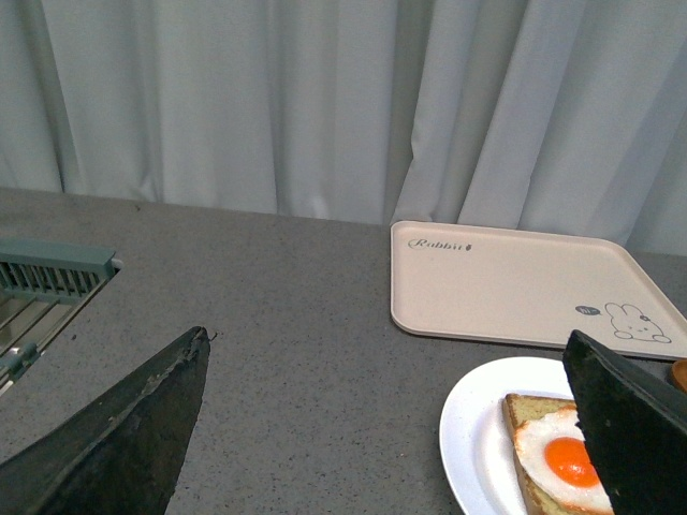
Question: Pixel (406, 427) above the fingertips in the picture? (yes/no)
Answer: no

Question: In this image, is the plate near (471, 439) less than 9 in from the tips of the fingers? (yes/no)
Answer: no

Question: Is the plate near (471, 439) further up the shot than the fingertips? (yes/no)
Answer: no

